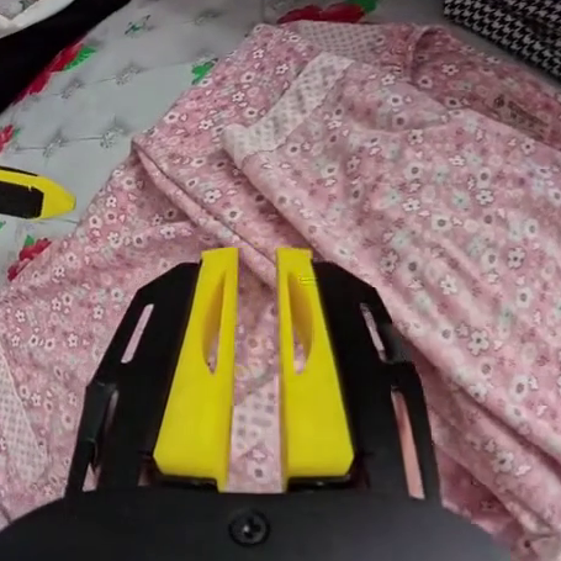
Operator: Which is nearer to us in this shot, the spot at column 454, row 337 or the spot at column 295, row 282? Reply in plain English.
Robot: The spot at column 295, row 282 is nearer the lens.
Operator: Quick one: depth of the spot at column 46, row 482, in cm? Reply in plain English.
Robot: It's 19.3 centimeters away.
Operator: How do the spot at column 274, row 133 and the spot at column 226, row 498 compare, which is closer to the camera? Reply in plain English.
Robot: The spot at column 226, row 498, it seems.
Operator: Is the distance from the camera to the spot at column 507, row 186 smaller than the distance from the camera to the spot at column 253, row 70? Write 1 for yes and 0 for no.
Robot: 1
Operator: Tell me the distance between the spot at column 274, row 133 and the spot at column 507, row 186. Give it in cm. Reply in plain English.
Robot: My estimate is 16.6 centimeters.
Operator: For the log: distance between the spot at column 253, row 70 and the spot at column 226, row 498, in cm? Reply in plain English.
Robot: They're about 31.1 centimeters apart.
Operator: What's the straight distance from the spot at column 454, row 337 over to the spot at column 46, row 482, in cm? Reply in plain English.
Robot: About 28.4 centimeters.
